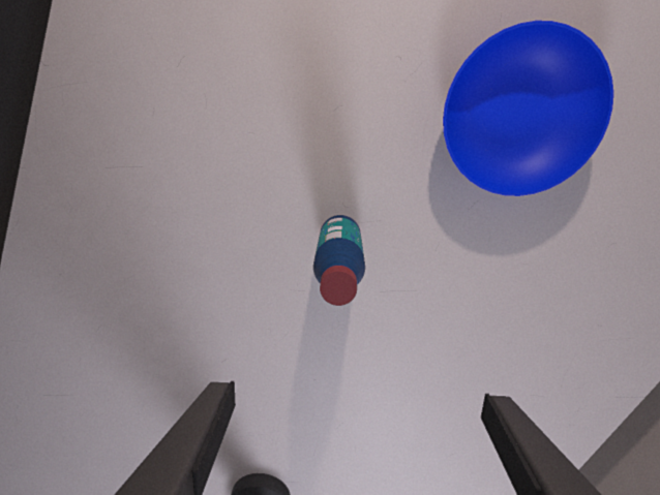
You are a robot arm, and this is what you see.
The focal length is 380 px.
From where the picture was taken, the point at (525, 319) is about 47 cm away.
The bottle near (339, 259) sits 32 cm from the camera.
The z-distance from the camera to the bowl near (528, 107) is 39 cm.
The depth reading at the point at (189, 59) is 39 cm.
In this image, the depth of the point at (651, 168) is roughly 41 cm.
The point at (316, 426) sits 54 cm from the camera.
